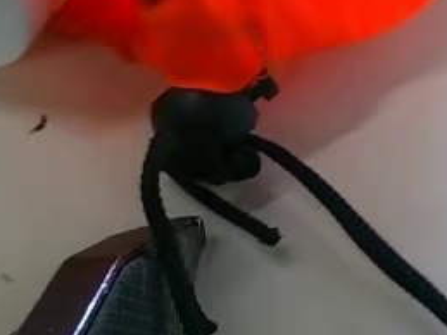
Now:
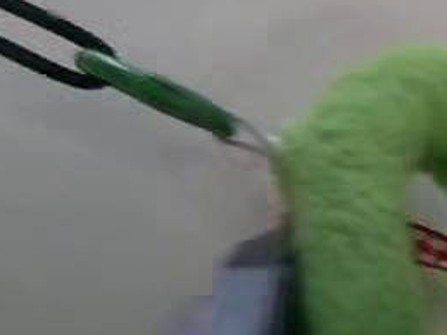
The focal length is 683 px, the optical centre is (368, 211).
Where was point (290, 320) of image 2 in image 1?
on the gripper
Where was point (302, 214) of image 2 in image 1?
moved
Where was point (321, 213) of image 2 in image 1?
moved
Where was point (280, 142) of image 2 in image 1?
moved
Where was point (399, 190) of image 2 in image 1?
moved
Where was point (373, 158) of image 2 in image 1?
moved
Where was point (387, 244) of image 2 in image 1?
moved
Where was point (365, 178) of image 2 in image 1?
moved
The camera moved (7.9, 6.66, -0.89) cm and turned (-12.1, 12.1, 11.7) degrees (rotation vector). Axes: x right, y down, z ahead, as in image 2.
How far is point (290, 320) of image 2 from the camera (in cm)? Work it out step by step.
In image 1: it moves with the camera, so can't triangulate
Depth ~ 7.5 cm
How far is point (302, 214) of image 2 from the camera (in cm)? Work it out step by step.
In image 1: it moved, so can't triangulate
Depth ~ 8.2 cm
